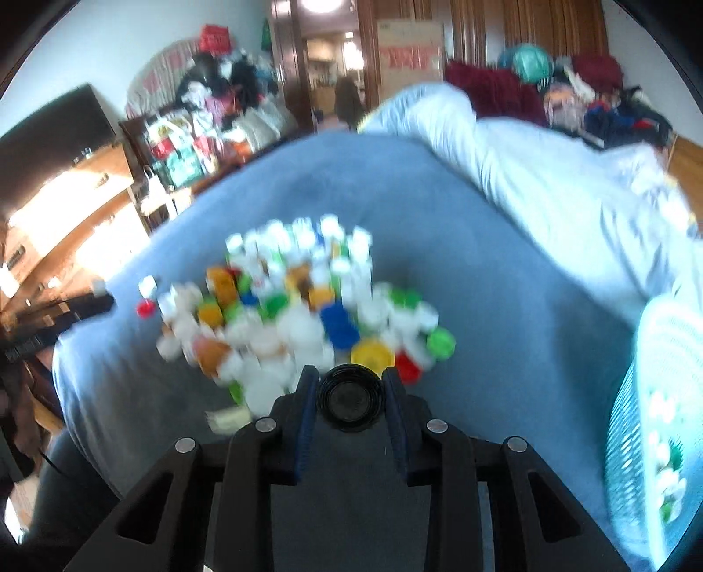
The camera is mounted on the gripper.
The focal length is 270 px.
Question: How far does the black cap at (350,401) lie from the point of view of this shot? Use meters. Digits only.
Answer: 0.119

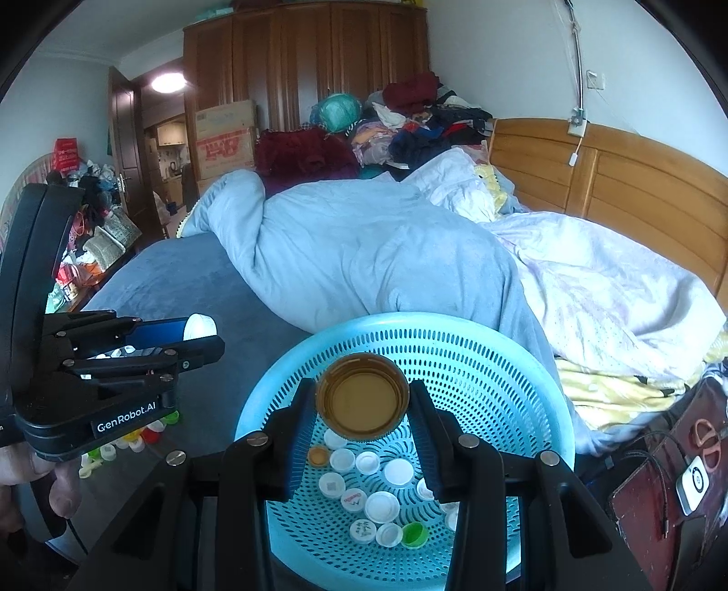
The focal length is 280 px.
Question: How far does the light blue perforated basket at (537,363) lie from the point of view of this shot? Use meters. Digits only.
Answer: 0.289

